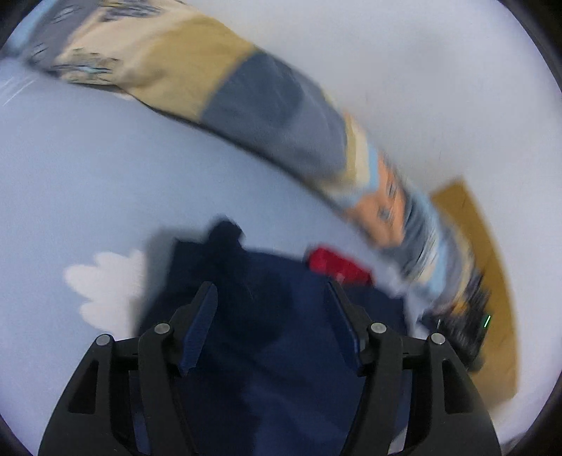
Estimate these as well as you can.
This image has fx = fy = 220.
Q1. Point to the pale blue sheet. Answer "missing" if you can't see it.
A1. [87, 175]

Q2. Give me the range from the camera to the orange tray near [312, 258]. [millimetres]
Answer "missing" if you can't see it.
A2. missing

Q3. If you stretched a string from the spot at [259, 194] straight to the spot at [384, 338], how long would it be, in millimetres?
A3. 272 millimetres

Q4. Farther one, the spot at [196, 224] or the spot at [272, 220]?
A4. the spot at [272, 220]

